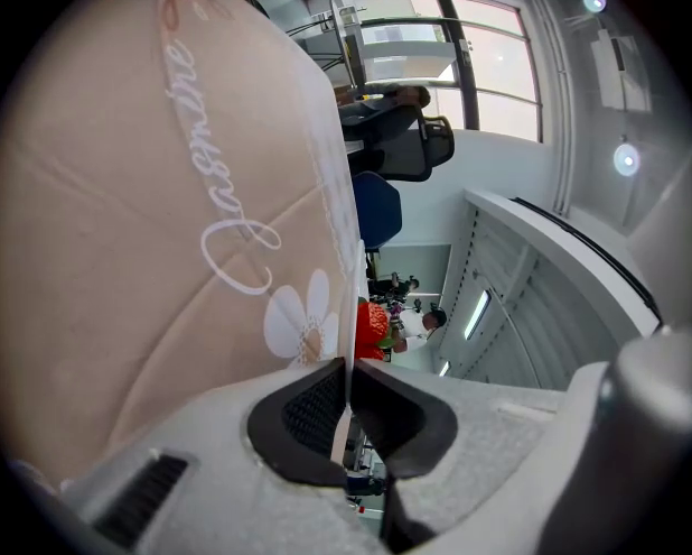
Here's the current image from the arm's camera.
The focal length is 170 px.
[INFO] pixel (455, 193) depth estimate (inches): 113.1
[INFO] depth at pixel (325, 206) (inches): 8.8
[INFO] pixel (352, 232) depth (inches): 14.7
[INFO] camera-nearest of pixel (215, 317) and pixel (431, 218): pixel (215, 317)
